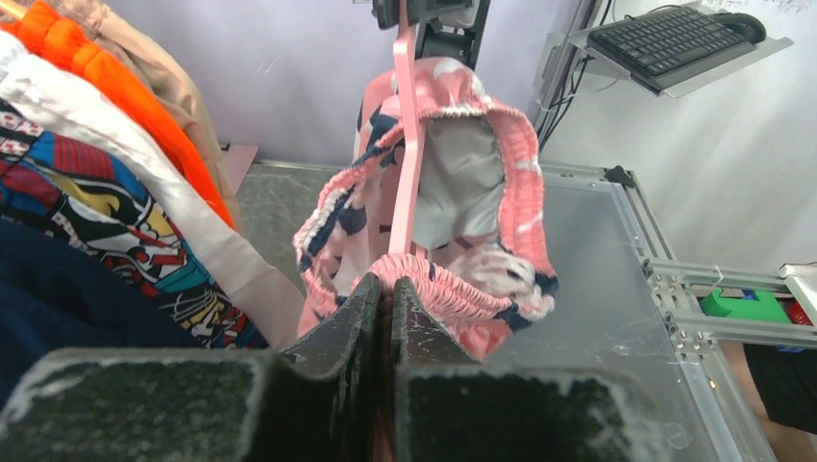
What lateral offset do the fingertips have to make up to be aligned with the shorts @ <520, 192>?
[A] right: 7.0 cm
[B] left: 7.0 cm
Answer: A
How much more must the gripper move forward for its fingers to be level with the shorts @ <520, 192>?
[A] 2.0 cm
[B] 0.9 cm
[C] 4.2 cm
[D] 8.9 cm
Answer: D
